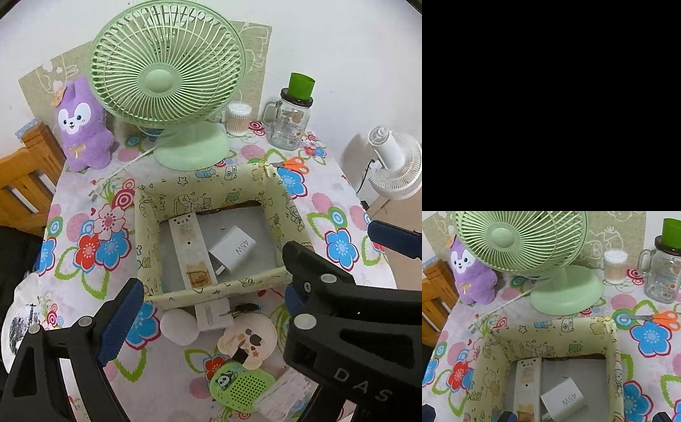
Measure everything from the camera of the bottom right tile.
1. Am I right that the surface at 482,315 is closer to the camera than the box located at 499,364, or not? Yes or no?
No
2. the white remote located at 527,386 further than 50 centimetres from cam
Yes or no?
No
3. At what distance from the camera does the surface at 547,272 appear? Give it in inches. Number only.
13.2
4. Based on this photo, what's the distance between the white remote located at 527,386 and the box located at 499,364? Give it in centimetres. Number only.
6.0
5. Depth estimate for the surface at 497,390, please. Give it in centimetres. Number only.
27.8
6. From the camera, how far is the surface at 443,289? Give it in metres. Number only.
0.557
